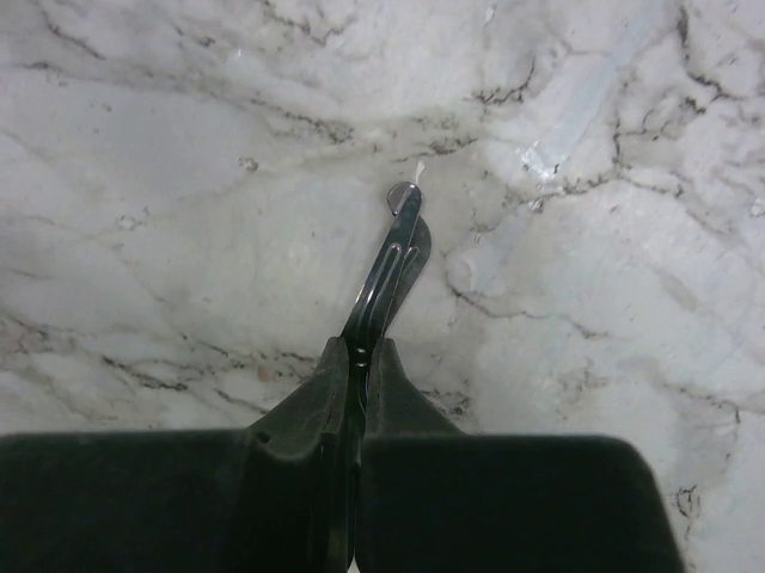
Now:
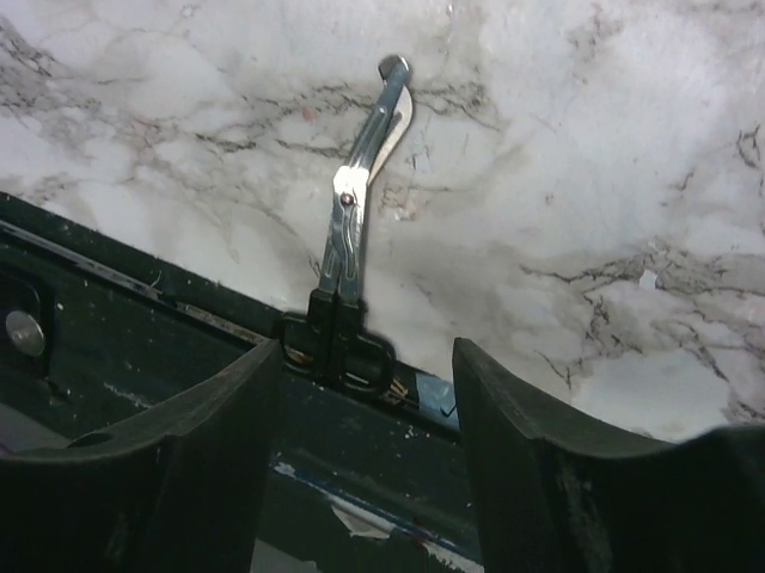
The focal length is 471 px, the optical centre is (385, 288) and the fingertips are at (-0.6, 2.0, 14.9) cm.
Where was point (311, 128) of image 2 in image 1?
[265, 389]
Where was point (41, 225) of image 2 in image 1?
out of view
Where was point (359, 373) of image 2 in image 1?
out of view
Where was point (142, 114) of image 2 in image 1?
[25, 314]
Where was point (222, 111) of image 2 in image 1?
[148, 342]
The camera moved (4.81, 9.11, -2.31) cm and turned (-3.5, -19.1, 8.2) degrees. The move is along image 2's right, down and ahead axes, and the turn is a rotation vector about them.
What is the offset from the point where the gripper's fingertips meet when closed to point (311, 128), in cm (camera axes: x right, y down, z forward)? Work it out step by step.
Same point in image 1: (265, 389)
Lens distortion: small
Without the rotation = (265, 389) rotated by (3.5, 19.1, -8.2) degrees = (438, 362)
Disparity in y = 362 − 128 = 234 px
Pixels from centre = 362 − 288 = 74 px
Depth = (focal length × move down − pixels from centre × move ahead) ÷ disparity = (471 × 9.11 − 74 × (-2.31)) ÷ 234 = (4290.81 − (-170.94)) ÷ 234 = 4461.75 ÷ 234 = 19.1 cm
Right of the camera = (x − centre x) × depth ÷ focal length = (311 − 385) × 19.1 ÷ 471 = -3.0 cm
Down from the camera = (y − centre y) × depth ÷ focal length = (128 − 288) × 19.1 ÷ 471 = -6.5 cm
From the fingertips = (right, down, depth) − fingertips = (-3.0, -6.5, 19.1) − (-0.6, 2.0, 14.9) = (-2.4, -8.5, 4.2) cm
Between the fingers? no
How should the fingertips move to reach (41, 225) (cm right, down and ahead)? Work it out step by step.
Same point in image 1: out of view, so can't triangulate
Depth ≈ 26.3 cm
Right of the camera ≈ -19.5 cm
Down from the camera ≈ -3.6 cm
From the fingertips = (right, down, depth) − fingertips = (-19.5, -3.6, 26.3) − (-0.6, 2.0, 14.9) = (-18.9, -5.6, 11.4) cm
Between the fingers? no
